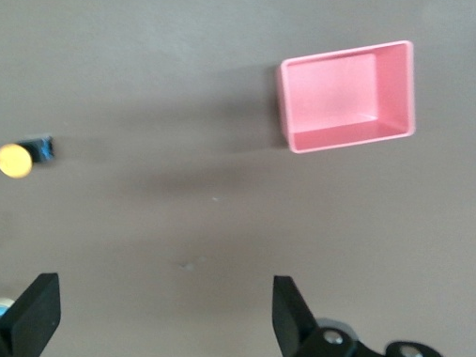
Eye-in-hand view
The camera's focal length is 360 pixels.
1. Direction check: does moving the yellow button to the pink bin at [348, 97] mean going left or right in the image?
right
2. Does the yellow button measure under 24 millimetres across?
no
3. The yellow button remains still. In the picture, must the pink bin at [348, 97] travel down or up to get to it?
down
